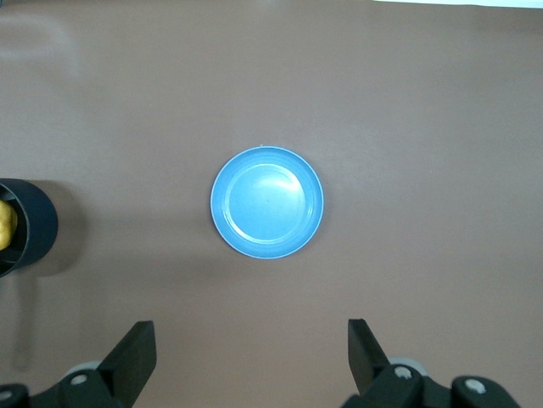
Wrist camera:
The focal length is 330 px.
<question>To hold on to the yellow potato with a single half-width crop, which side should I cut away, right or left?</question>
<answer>Right.</answer>
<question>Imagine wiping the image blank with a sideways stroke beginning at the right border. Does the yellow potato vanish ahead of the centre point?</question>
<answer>No.</answer>
